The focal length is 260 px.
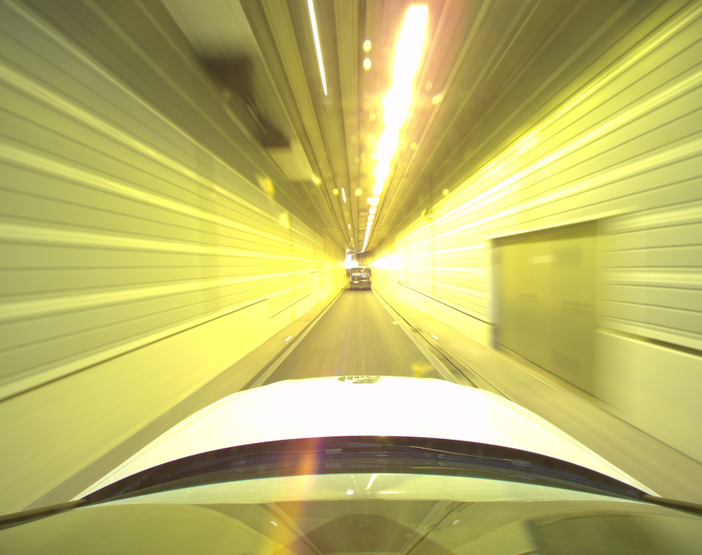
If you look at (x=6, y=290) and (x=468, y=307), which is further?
(x=468, y=307)

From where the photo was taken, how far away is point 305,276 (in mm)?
11262

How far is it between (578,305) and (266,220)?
20.4ft

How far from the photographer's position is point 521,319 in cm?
443

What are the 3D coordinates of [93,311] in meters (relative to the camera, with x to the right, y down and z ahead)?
(-2.24, 0.30, 2.24)

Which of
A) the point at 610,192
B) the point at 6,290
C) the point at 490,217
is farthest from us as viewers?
the point at 490,217

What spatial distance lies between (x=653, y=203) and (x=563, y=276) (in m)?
1.34

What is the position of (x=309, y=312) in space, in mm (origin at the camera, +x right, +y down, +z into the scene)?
(-1991, 1528, 11266)

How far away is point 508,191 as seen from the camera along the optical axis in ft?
14.6

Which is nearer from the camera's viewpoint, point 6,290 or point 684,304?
point 6,290

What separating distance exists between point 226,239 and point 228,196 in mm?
785

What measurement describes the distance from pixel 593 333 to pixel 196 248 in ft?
16.9

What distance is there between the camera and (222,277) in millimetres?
4401

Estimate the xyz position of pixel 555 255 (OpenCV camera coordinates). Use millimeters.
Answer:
(2692, -272, 3539)

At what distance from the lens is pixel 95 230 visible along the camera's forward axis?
2290 millimetres

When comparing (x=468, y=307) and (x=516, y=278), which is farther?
(x=468, y=307)

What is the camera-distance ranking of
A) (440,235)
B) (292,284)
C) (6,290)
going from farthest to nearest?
(292,284), (440,235), (6,290)

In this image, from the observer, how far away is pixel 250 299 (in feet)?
18.1

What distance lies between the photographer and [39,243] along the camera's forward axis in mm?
1884

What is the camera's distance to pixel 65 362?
6.59ft

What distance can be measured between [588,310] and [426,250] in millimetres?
6900

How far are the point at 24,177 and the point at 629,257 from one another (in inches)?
195

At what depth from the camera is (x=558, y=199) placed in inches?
133
